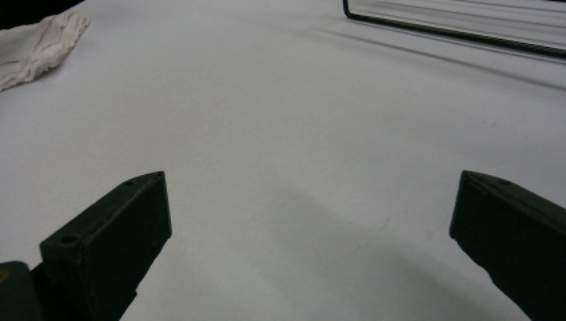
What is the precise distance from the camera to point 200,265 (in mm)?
146

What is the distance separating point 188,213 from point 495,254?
144 mm

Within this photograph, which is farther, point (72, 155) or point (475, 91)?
point (72, 155)

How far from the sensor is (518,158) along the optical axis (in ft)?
0.459

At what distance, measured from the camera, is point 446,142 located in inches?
6.11

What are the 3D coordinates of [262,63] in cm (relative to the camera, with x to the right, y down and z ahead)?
(-1.7, -8.2, 24.6)

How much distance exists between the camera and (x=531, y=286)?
66mm

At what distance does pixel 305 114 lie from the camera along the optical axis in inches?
7.66

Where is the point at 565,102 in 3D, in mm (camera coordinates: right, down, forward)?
(150, -31, 153)

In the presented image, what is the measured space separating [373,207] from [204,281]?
89 millimetres

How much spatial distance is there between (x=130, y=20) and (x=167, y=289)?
384mm

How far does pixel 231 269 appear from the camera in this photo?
0.462 feet

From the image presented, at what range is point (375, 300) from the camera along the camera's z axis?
118mm

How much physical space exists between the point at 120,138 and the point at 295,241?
17.0 cm

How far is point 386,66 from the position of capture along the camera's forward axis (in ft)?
0.673

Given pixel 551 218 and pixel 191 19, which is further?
pixel 191 19

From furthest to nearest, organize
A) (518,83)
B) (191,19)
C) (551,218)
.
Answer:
(191,19) > (518,83) > (551,218)
